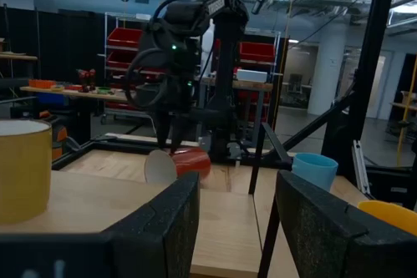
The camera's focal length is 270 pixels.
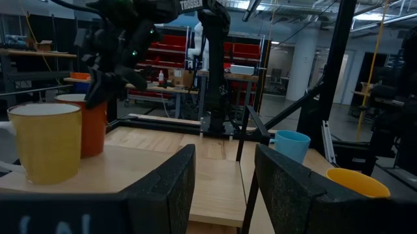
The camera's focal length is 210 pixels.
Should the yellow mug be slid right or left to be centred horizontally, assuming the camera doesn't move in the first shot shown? right
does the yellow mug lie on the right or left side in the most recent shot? left
